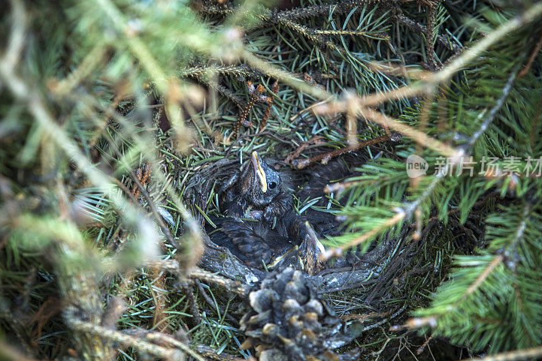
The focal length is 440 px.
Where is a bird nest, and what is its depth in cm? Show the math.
Position in the image: (327, 279)
Endpoints: (187, 203), (395, 281)
Size in pixels = sqrt((395 - 187)^2 + (281 - 203)^2) = 222 px
Actual size: about 11.0 cm
Depth = focal length * actual size / size in pixels = 440 * 11.0 / 222 = 21.8 cm
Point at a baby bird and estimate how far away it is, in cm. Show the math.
Position in the image: (264, 219)
Endpoints: (234, 175), (311, 273)
Size in pixels = sqrt((311 - 234)^2 + (273 - 175)^2) = 125 px
Actual size: about 7.1 cm
Depth = focal length * actual size / size in pixels = 440 * 7.1 / 125 = 25.0 cm
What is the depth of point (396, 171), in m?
0.157
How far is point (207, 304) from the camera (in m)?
0.194
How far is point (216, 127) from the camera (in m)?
0.252
